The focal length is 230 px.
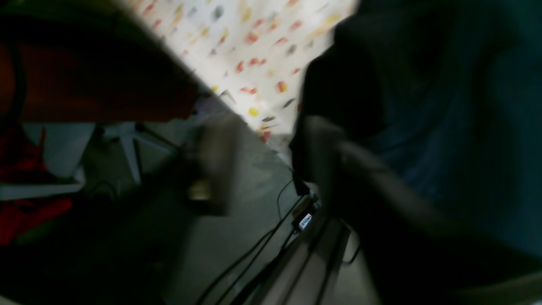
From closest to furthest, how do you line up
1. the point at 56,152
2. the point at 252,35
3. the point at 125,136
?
1. the point at 252,35
2. the point at 56,152
3. the point at 125,136

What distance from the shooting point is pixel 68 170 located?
0.945 m

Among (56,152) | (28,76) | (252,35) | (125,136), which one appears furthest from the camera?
(125,136)

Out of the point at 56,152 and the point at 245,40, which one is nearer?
the point at 245,40

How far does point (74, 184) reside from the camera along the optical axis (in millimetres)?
951

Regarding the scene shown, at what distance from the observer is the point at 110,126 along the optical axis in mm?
1238

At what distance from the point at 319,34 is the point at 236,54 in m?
0.101

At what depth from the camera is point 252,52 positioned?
0.896 ft

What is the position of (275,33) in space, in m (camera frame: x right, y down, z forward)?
(0.004, -0.133, 0.259)

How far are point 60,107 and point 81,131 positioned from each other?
0.300 m

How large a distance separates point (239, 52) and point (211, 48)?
4.1cm

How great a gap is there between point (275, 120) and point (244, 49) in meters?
0.094

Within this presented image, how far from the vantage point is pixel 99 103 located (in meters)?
0.716

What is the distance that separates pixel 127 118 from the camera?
860 millimetres

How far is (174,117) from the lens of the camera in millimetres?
1015

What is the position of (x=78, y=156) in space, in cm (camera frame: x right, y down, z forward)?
(-78.5, 1.5, 93.5)

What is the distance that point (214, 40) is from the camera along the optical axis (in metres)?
0.292

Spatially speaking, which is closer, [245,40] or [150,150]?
[245,40]

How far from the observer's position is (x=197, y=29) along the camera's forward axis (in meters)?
0.298

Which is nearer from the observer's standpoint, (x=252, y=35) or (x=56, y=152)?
(x=252, y=35)

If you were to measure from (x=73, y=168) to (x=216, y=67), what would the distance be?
1008 mm

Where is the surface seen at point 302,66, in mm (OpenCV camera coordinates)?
(33, -93, 251)
